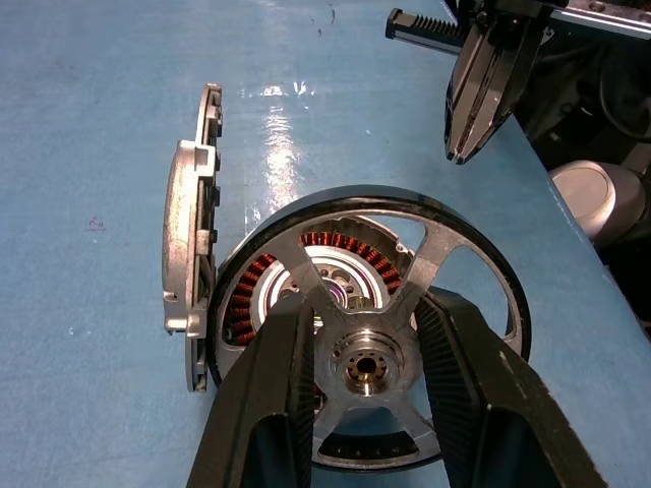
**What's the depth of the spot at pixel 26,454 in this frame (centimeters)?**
About 16.0 centimeters.

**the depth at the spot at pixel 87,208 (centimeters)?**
About 21.9 centimeters.

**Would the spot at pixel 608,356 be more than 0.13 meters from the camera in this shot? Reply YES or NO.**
YES.

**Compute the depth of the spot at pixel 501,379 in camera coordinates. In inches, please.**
About 2.6 inches.

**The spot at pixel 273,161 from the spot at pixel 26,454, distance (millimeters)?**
About 184 millimeters.

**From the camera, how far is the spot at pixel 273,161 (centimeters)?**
About 24.5 centimeters.

